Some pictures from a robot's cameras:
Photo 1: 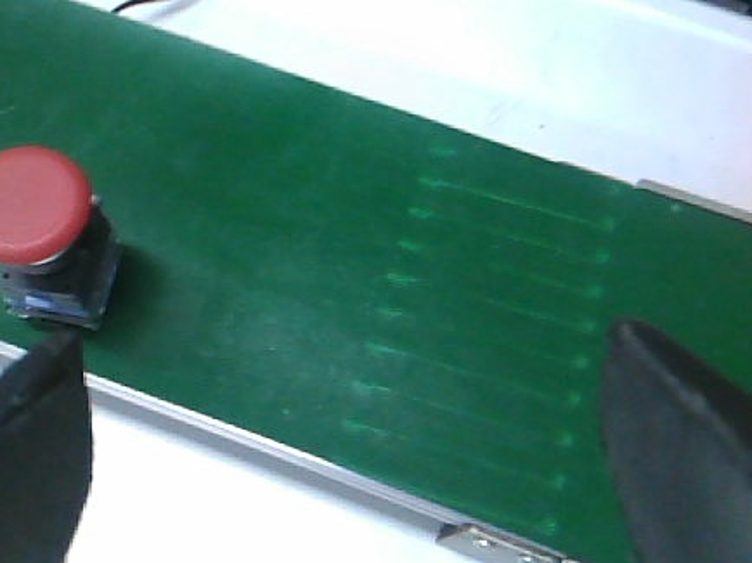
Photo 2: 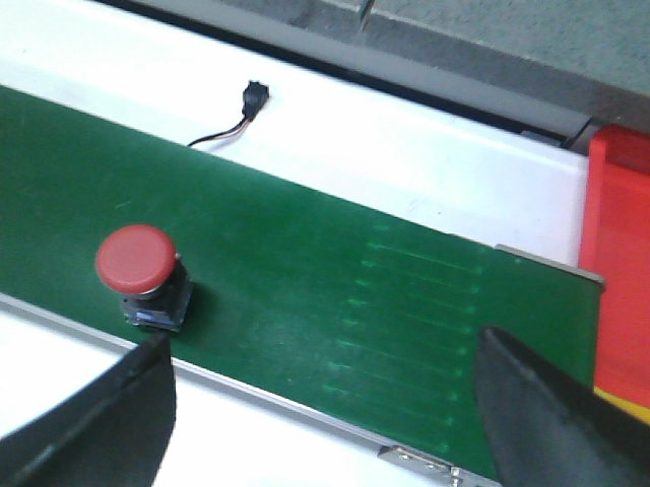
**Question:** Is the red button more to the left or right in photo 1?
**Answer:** left

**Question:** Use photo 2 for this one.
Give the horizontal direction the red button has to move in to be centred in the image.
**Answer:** right

